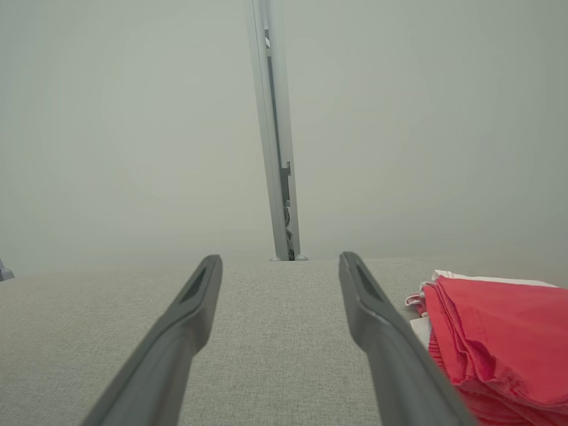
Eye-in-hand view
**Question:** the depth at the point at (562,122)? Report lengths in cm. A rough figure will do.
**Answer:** 65 centimeters

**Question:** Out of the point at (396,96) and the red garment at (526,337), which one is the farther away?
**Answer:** the point at (396,96)

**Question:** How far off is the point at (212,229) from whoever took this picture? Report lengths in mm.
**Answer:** 819 millimeters

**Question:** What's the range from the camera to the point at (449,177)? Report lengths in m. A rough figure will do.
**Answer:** 0.71 meters

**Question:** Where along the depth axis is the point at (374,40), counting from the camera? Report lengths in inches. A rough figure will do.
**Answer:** 26 inches

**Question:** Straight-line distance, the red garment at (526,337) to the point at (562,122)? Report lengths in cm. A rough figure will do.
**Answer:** 66 centimeters

